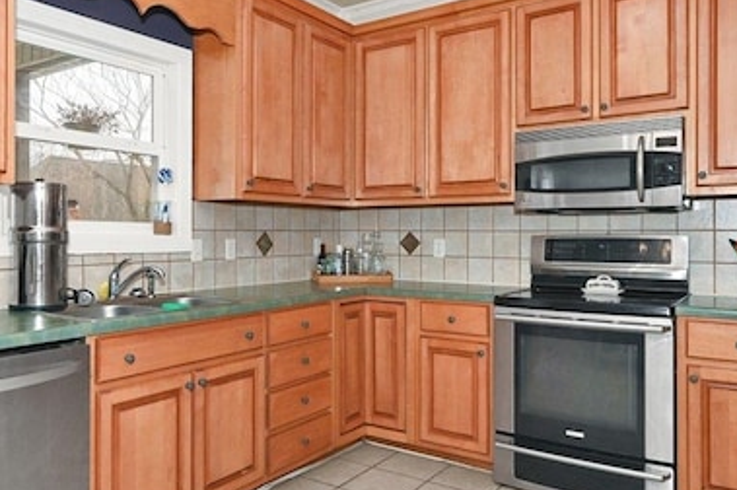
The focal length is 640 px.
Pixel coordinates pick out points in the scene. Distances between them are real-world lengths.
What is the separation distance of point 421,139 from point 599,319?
1.36m

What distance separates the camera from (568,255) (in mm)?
3344

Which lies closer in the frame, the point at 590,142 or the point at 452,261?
the point at 590,142

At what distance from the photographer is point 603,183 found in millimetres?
3007

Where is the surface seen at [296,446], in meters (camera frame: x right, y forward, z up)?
(-0.35, 2.99, -0.95)

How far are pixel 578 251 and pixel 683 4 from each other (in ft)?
3.95

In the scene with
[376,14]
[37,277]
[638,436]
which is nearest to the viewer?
[37,277]

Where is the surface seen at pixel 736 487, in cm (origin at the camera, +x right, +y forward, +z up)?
(141, 257, -94)

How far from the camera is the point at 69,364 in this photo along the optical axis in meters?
1.93

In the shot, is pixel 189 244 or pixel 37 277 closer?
pixel 37 277

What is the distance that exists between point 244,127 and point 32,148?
0.94 meters

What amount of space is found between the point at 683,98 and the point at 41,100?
8.94ft

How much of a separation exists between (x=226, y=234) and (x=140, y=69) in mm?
923

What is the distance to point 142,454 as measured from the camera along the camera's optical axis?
7.23ft

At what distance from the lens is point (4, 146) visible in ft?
6.63

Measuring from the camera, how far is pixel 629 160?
9.67 ft

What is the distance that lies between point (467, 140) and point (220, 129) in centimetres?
128

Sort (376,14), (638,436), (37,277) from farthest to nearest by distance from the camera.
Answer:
1. (376,14)
2. (638,436)
3. (37,277)

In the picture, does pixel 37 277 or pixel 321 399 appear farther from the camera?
pixel 321 399

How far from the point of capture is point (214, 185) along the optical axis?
10.0 ft

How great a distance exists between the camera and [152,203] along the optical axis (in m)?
3.02

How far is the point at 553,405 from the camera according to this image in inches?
114

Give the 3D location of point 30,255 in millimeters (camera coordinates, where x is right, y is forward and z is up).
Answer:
(-1224, 2216, -39)
